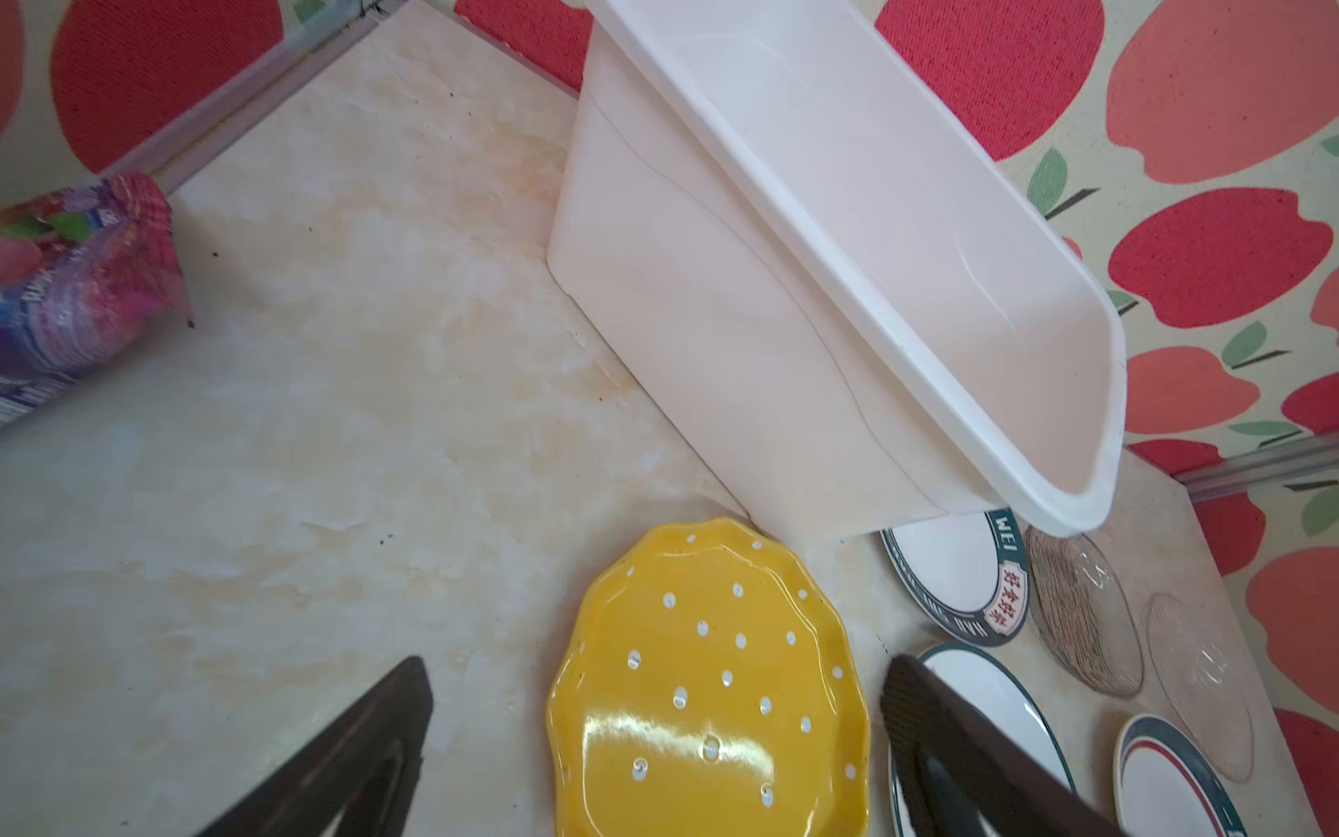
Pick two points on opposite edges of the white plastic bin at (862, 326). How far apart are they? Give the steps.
Physical size ≈ 26.1 cm
Opposite edges: (664, 412), (981, 149)
Size in pixels = √((981 − 664)² + (412 − 149)²) = 412 px
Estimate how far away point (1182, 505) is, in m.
0.648
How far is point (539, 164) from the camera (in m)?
0.388
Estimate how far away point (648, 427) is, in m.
0.331
